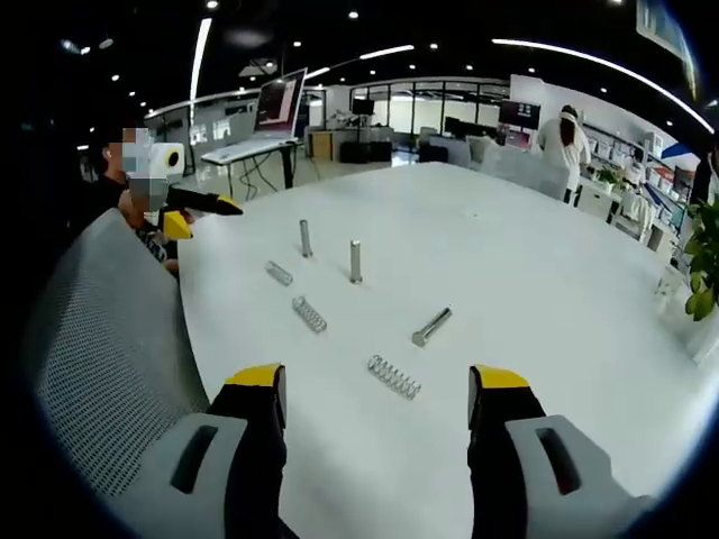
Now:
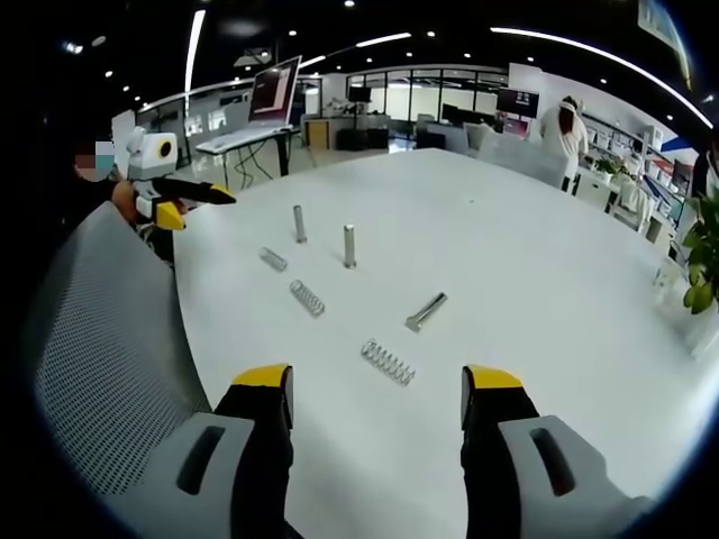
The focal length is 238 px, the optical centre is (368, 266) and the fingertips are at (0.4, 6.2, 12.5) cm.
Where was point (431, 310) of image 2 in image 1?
[437, 325]
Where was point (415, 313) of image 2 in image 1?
[421, 328]
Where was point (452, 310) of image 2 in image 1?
[457, 324]
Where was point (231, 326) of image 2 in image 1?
[236, 339]
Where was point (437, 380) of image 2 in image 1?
[443, 393]
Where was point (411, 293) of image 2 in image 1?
[416, 308]
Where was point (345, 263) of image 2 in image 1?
[351, 278]
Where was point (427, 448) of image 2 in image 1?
[431, 459]
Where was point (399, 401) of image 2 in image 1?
[404, 415]
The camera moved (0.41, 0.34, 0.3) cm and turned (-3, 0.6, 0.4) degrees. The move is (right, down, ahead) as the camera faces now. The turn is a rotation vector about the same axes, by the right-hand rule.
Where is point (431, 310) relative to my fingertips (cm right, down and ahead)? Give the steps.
Match in image 1: (437, 325)
Lens distortion: small
With the camera's turn undone = (437, 325) rotated by (3, -0.6, -0.4) degrees = (434, 311)
Shift in x = 434 - 431 = 3 px, too small to triangulate
Depth by eye ~ 24.7 cm
Right of the camera ~ 6.8 cm
Down from the camera ~ 4.8 cm
Offset = (right, down, depth) - fingertips = (6.8, 4.8, 24.7) - (0.4, 6.2, 12.5) = (6.4, -1.4, 12.2) cm
Between the fingers? no
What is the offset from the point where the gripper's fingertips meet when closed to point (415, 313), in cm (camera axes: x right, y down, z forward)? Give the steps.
Match in image 1: (421, 328)
Lens distortion: small
With the camera's turn undone = (421, 328) rotated by (3, -0.6, -0.4) degrees = (418, 314)
Shift in x = 418 - 415 = 3 px, too small to triangulate
Depth by eye ~ 24.5 cm
Right of the camera ~ 4.9 cm
Down from the camera ~ 5.0 cm
Offset = (right, down, depth) - fingertips = (4.9, 5.0, 24.5) - (0.4, 6.2, 12.5) = (4.5, -1.2, 12.0) cm
Between the fingers? no
